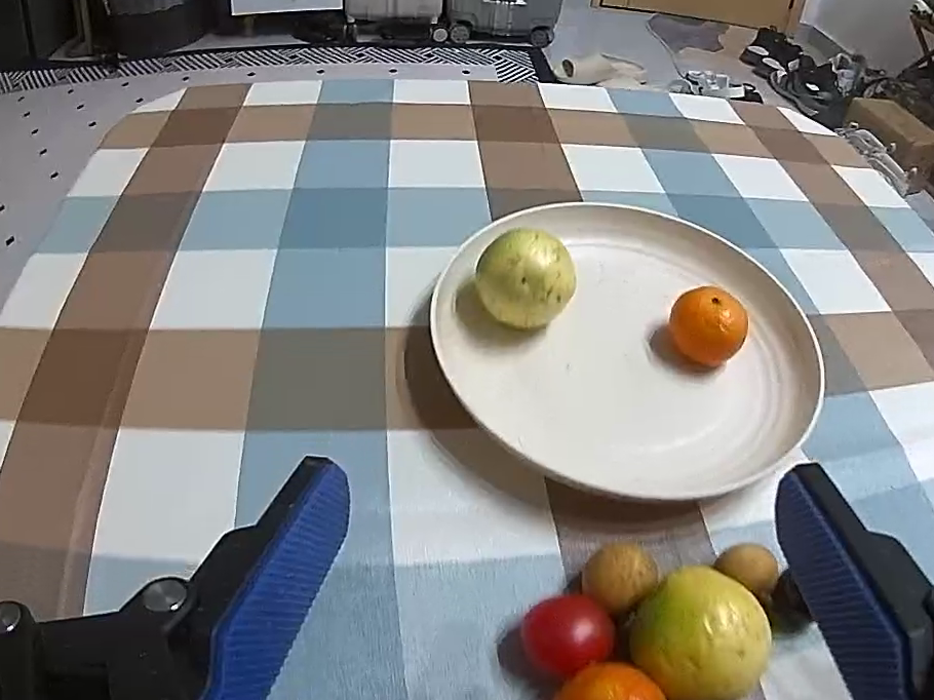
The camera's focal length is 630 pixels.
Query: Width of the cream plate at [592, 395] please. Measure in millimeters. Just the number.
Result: 196
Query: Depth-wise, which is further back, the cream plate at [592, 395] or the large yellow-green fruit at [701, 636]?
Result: cream plate
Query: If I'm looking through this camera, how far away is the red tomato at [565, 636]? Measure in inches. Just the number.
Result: 7.3
